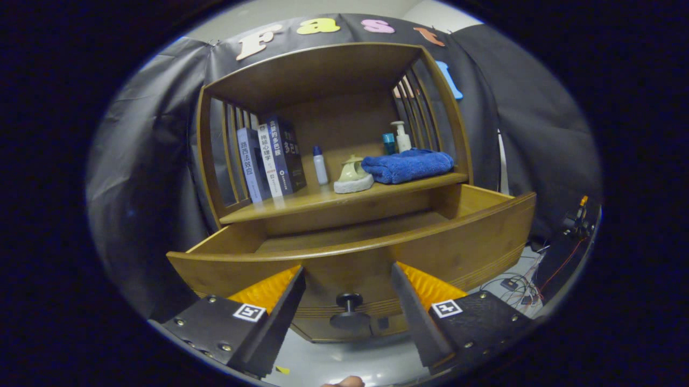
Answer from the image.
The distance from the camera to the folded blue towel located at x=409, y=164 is 0.313 metres.
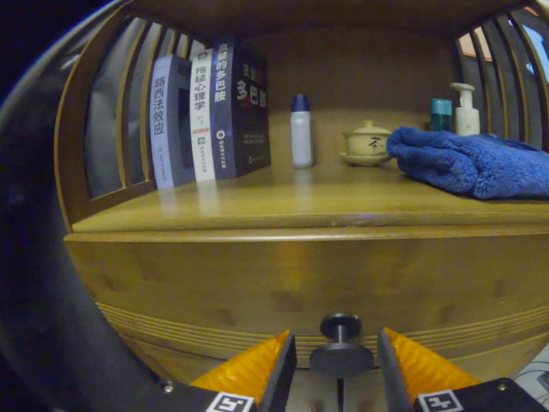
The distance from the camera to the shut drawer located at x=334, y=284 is 0.134 metres.
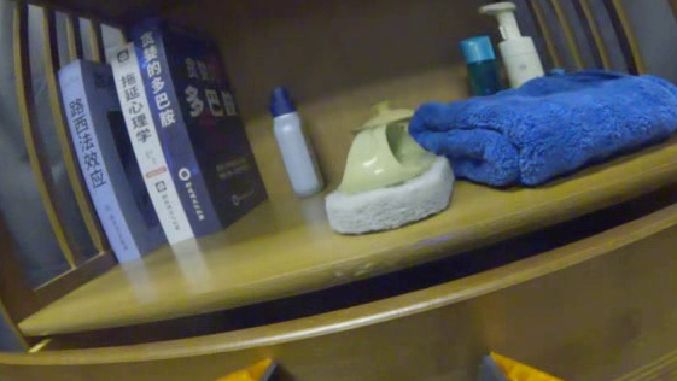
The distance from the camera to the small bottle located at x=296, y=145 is 0.422 metres.
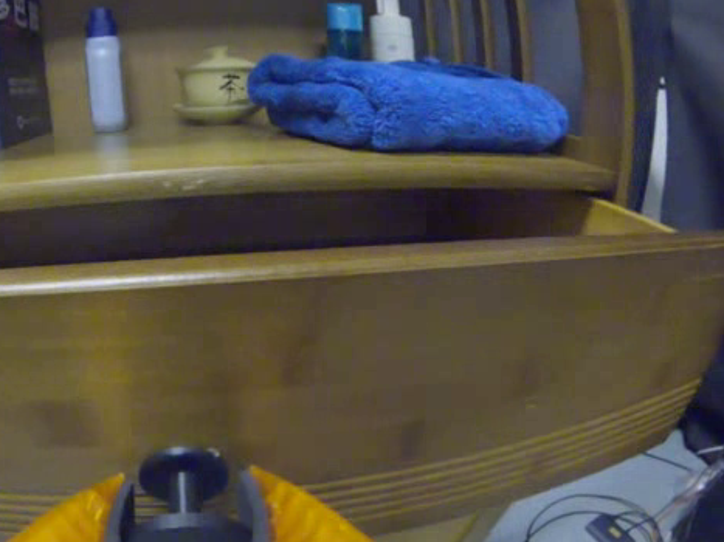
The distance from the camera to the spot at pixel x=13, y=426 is 0.118 metres.
